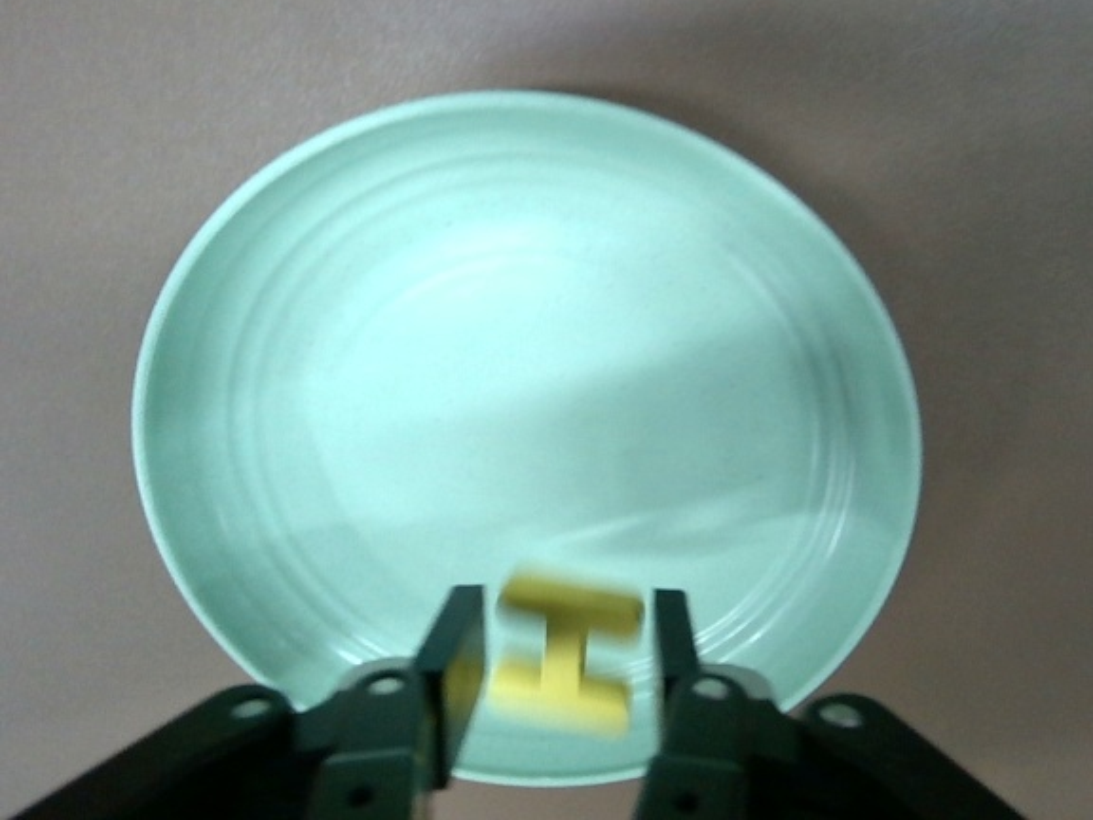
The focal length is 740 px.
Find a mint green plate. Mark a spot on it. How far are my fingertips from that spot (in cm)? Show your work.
Where the fingertips would meet: at (566, 650), depth ≈ 16.4 cm
Mint green plate: at (490, 335), depth ≈ 19.7 cm
Forward = object depth - fingertip depth = 19.7 - 16.4 = 3.3 cm
Right of the fingertips ≈ -2.2 cm
Down from the fingertips ≈ -7.2 cm
Distance = sqrt(forward^2 + right^2 + down^2) = sqrt(3.3^2 + (-2.2)^2 + (-7.2)^2) = 8.2 cm
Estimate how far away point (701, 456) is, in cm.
20.9
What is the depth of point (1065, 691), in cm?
24.2
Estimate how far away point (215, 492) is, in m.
0.200
